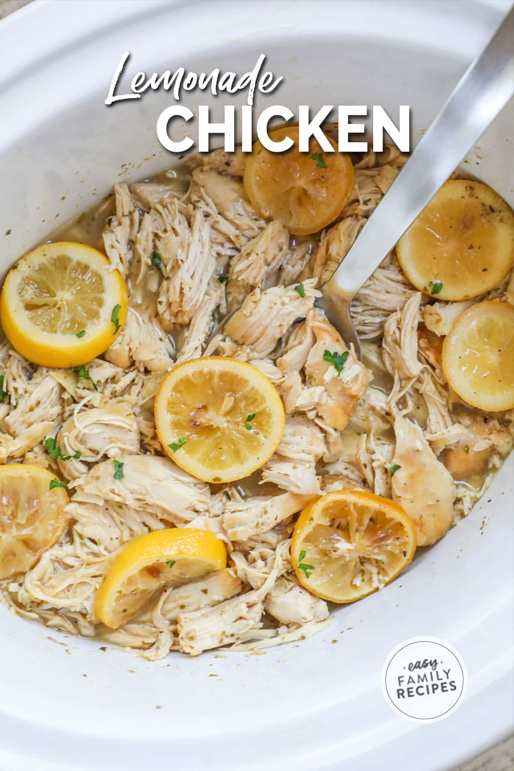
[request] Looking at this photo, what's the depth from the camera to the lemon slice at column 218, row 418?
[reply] Estimated at 18 inches.
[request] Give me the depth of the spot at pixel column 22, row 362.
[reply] It's roughly 18 inches from the lens.
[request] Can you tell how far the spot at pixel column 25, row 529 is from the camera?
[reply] 18 inches from the camera.
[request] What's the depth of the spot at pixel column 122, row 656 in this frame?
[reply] Close to 18 inches.
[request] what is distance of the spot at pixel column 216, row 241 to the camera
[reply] Depth: 19 inches.
